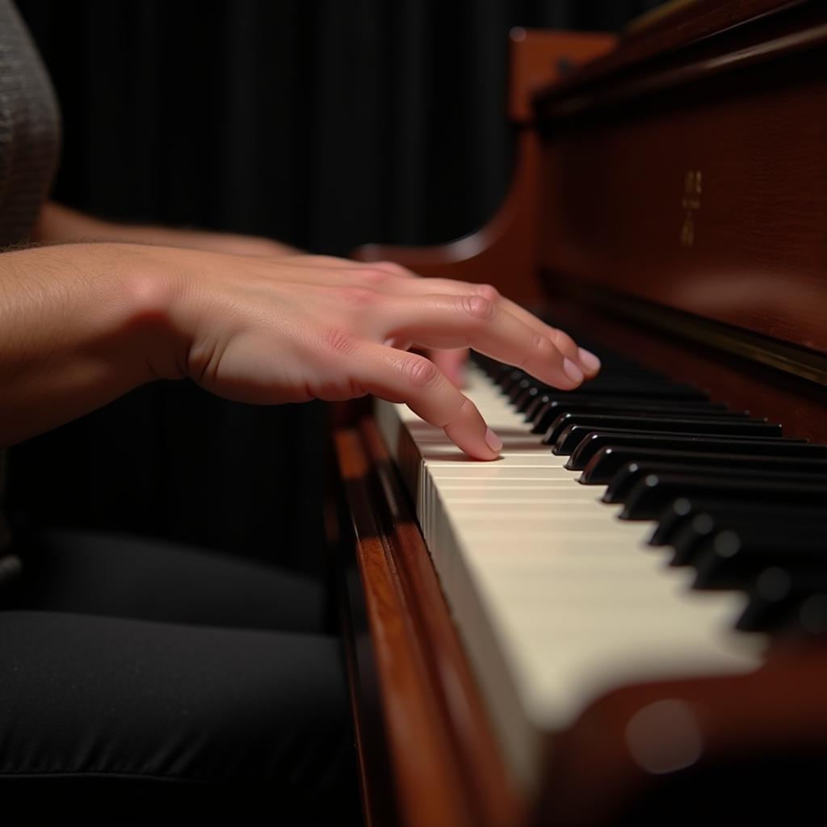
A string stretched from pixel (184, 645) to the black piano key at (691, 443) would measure 22.5 centimeters.
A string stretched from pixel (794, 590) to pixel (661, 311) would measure 33.6 centimeters.
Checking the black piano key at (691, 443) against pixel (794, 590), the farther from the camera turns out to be the black piano key at (691, 443).
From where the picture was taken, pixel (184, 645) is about 64.2 centimeters away.
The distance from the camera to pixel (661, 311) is 74.7 centimeters.
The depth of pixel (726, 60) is 65.2 centimeters.
